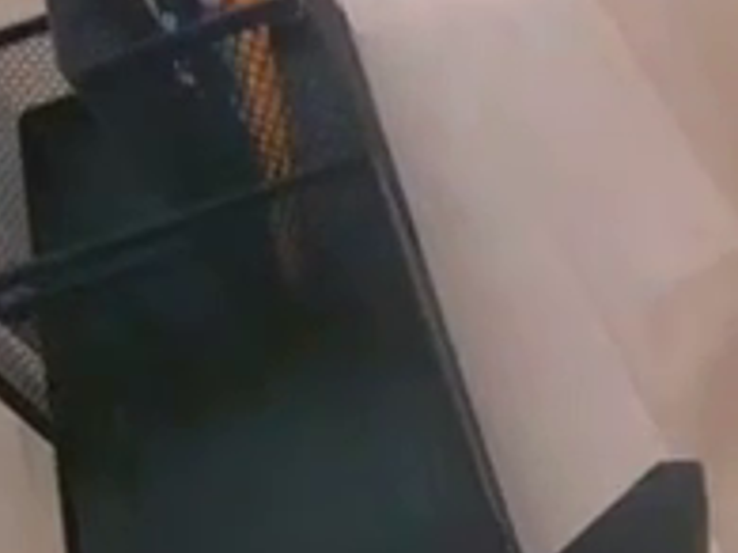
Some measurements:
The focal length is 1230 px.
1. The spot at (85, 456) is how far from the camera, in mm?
348
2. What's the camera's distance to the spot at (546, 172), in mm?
357
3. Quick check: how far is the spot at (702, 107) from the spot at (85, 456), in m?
0.194
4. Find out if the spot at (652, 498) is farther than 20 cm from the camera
No.
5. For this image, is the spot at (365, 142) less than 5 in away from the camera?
No.
